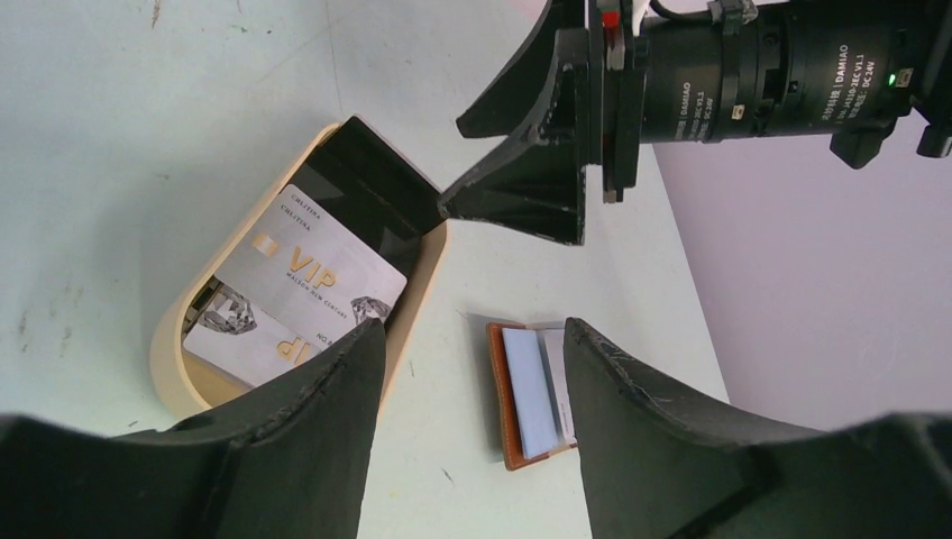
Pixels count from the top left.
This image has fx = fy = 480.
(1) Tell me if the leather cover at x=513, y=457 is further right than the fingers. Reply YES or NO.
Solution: YES
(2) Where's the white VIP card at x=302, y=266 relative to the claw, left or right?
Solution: Left, judging by the image.
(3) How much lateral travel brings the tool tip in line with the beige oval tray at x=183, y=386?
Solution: That's 4.2 inches to the left.
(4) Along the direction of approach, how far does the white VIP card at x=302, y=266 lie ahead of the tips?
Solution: 3.0 inches ahead.
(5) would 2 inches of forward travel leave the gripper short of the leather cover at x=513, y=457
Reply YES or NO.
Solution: NO
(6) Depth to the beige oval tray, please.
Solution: 7.0 inches.
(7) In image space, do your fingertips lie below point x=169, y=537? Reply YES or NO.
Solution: NO.
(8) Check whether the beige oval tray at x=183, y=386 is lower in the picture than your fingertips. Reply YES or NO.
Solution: YES.
